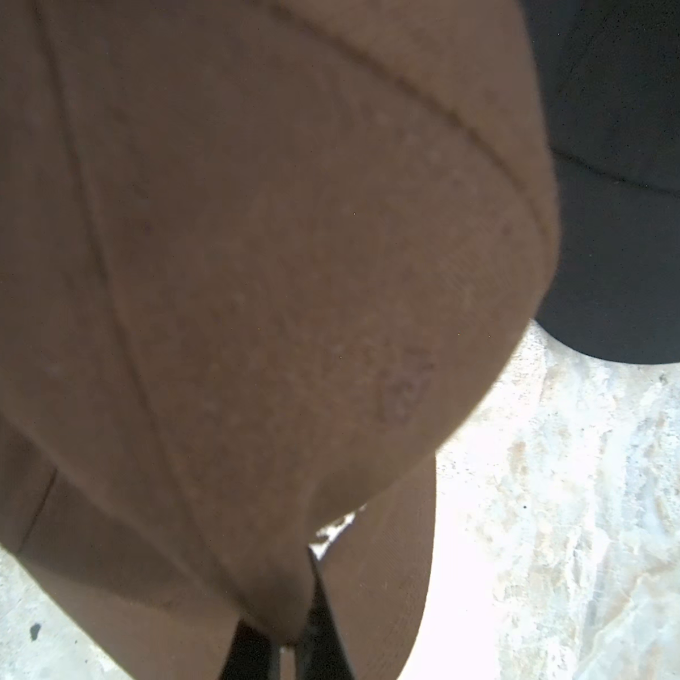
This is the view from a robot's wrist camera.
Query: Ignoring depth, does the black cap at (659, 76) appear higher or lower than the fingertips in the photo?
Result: higher
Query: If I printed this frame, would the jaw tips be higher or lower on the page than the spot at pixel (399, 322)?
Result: lower
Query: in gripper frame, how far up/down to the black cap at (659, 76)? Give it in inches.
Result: up: 4.4
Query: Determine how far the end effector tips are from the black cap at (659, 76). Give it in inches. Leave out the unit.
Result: 9.2
